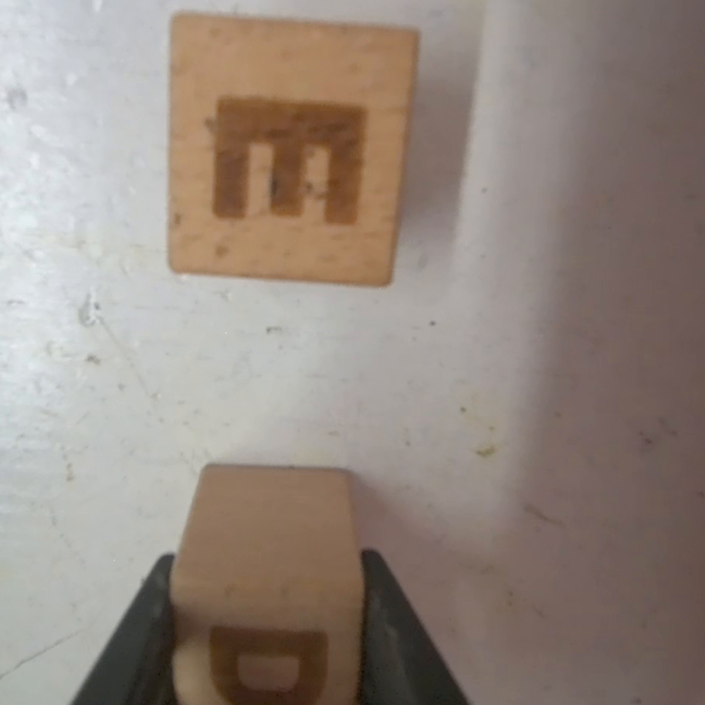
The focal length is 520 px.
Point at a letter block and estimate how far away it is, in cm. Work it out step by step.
Location: (264, 577)
Edge pixels: (172, 597), (362, 608)
Apparent size = √((362 - 172)² + (608 - 597)²) = 190 px
Physical size ≈ 2.9 cm
Depth = focal length · physical size / apparent size = 520 · 2.9 / 190 = 7.9 cm
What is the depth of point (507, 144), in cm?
9.4
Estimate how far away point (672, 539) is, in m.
0.112
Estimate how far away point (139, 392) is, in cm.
10.6
